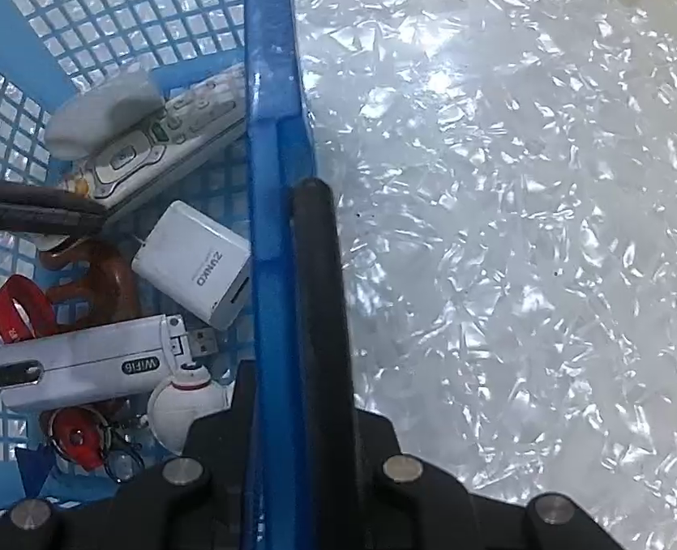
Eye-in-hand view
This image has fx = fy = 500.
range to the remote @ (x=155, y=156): 0.207 metres
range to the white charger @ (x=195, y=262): 0.190 metres
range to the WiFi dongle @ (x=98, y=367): 0.172 metres
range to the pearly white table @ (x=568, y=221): 0.215 metres
